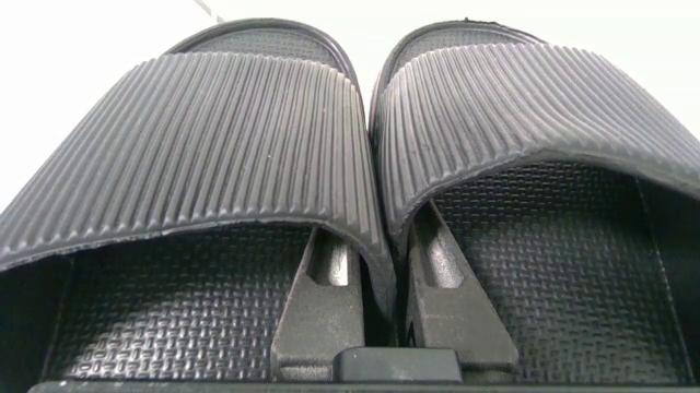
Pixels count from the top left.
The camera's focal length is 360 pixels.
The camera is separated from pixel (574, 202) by 0.114 m.
